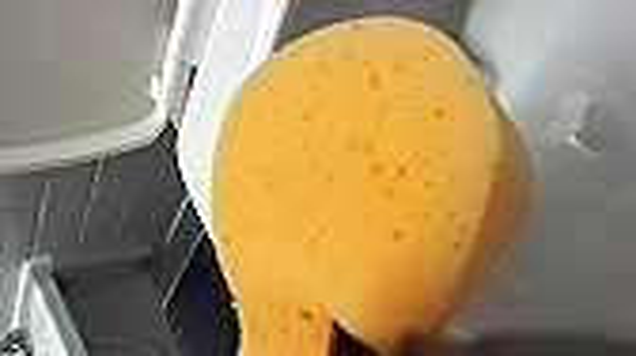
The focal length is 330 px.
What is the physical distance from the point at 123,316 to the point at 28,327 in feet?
0.62

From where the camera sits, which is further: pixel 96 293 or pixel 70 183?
pixel 96 293

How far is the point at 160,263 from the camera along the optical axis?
1.00m

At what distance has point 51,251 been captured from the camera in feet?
2.31

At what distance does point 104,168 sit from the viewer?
0.65m

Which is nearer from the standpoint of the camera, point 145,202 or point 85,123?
point 85,123

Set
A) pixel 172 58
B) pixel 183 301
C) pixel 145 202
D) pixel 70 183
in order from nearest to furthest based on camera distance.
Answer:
pixel 172 58 → pixel 70 183 → pixel 145 202 → pixel 183 301

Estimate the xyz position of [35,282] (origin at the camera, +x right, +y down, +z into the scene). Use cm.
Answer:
(-55.0, 20.4, 66.0)

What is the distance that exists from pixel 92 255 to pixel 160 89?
66.3 centimetres

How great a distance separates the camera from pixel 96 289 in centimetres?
82.2

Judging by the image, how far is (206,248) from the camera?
101.6cm

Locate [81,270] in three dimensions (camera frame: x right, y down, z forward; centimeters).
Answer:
(-51.9, 20.5, 75.0)

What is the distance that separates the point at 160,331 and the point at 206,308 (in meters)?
0.20

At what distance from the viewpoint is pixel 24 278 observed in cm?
69.7

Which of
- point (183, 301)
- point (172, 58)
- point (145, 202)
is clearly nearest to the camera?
point (172, 58)

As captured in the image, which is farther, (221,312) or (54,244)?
(221,312)

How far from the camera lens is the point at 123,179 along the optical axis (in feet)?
2.30

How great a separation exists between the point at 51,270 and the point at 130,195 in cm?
21.9

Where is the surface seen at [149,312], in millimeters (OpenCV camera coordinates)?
(-417, 344, 861)

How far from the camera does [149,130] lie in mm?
303

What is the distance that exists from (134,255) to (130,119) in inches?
25.99

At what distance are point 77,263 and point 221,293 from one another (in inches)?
15.24

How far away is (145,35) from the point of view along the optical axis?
274mm
